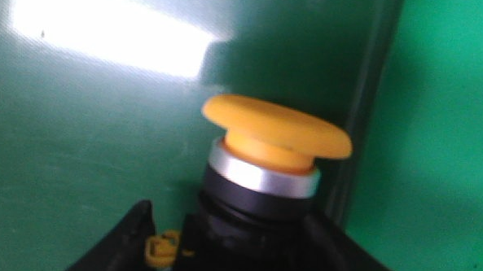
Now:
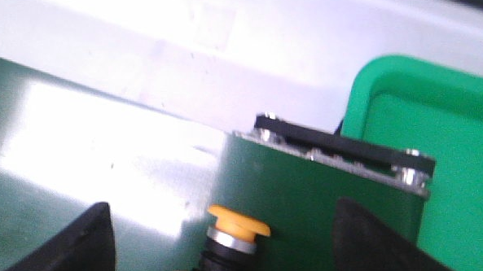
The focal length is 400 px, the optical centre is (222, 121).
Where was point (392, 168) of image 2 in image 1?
out of view
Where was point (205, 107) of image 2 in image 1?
out of view
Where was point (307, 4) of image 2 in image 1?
out of view
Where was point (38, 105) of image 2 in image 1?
out of view
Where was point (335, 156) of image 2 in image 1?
out of view
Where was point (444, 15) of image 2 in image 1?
out of view
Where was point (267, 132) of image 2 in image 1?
out of view
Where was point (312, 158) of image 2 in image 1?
out of view
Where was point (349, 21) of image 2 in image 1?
out of view
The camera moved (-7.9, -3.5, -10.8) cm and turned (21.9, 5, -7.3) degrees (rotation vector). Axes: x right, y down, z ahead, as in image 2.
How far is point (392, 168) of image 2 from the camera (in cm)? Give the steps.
Match in image 1: out of view, so can't triangulate
Depth ≈ 26.1 cm
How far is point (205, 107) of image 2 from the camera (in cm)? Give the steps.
Match in image 1: out of view, so can't triangulate
Depth ≈ 33.5 cm
